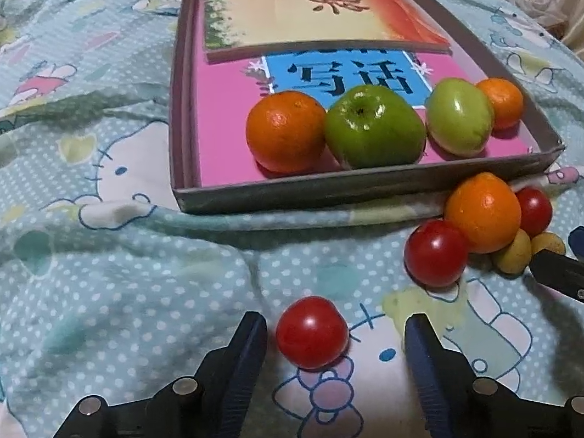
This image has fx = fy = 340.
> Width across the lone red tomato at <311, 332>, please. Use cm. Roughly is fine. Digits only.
3
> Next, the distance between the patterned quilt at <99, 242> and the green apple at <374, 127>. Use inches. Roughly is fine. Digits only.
5
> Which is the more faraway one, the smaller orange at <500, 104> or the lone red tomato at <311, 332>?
smaller orange
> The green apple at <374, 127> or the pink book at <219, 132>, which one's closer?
green apple
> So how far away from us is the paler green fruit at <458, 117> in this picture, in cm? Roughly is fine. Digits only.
17
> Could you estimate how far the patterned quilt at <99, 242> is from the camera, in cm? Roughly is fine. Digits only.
12
